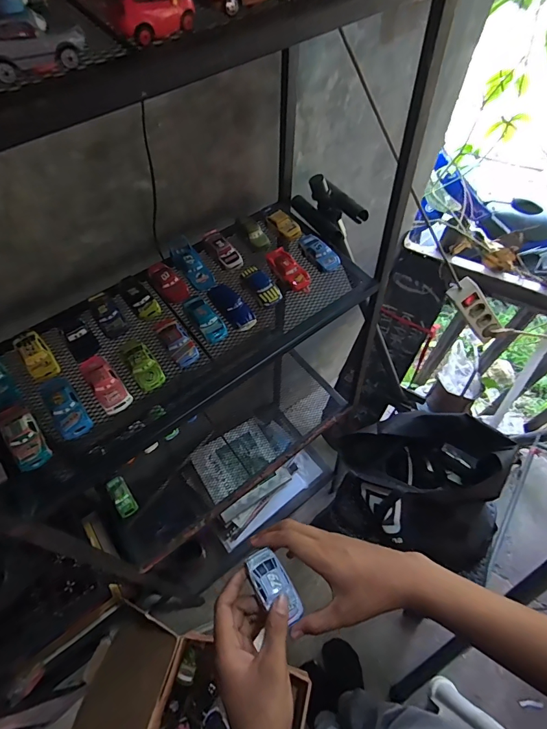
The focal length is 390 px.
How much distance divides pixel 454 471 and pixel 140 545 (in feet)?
2.750

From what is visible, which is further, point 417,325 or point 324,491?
point 324,491

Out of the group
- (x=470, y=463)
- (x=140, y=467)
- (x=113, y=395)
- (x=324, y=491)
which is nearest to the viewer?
(x=113, y=395)

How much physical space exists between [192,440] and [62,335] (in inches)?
30.53

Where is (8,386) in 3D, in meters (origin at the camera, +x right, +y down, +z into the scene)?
(-0.330, 0.027, 0.482)

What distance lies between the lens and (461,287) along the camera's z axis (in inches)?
32.63

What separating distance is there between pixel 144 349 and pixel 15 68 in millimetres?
333

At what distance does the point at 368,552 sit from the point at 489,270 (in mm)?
1004

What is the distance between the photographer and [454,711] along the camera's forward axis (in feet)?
3.354

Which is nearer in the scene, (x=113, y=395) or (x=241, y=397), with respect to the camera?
(x=113, y=395)

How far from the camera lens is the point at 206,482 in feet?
3.843

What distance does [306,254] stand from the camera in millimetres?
609

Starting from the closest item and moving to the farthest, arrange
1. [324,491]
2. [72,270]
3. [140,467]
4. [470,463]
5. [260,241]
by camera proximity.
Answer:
[72,270] → [260,241] → [470,463] → [140,467] → [324,491]

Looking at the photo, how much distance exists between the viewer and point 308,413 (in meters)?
1.550

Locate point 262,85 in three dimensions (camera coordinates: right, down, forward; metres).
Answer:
(-0.015, -0.392, 0.544)

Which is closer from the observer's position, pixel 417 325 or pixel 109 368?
pixel 109 368

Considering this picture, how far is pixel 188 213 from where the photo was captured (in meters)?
0.633

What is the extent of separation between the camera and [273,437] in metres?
1.261

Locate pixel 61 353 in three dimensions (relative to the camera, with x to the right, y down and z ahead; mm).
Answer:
(-282, -14, 515)

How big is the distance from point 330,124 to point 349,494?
823 millimetres

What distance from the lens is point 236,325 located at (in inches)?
21.29

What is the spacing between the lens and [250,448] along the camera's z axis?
48.16 inches

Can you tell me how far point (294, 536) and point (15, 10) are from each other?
0.436 metres
